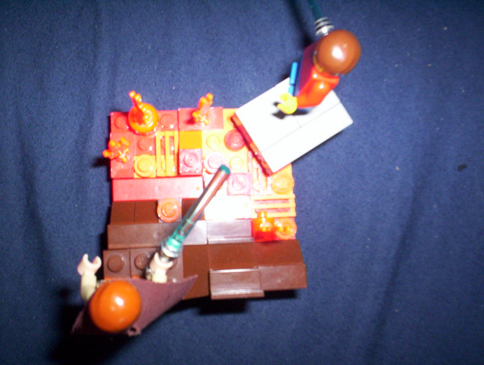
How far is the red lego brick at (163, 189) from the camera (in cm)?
19.3
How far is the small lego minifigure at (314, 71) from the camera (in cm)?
16.2
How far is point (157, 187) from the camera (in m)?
0.19
